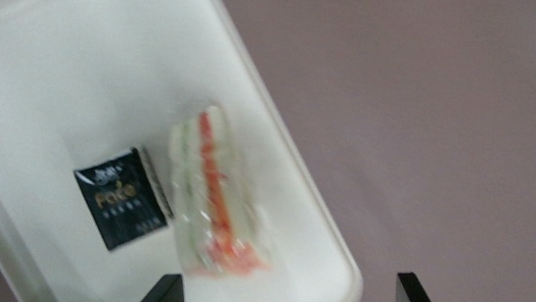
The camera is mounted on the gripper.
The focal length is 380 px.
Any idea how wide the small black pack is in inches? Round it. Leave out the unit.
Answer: 2
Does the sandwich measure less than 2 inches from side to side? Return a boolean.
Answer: false
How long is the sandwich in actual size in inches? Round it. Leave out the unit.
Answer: 5
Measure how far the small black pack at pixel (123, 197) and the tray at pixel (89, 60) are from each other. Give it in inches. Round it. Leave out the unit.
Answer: 5
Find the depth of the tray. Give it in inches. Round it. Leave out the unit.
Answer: 13
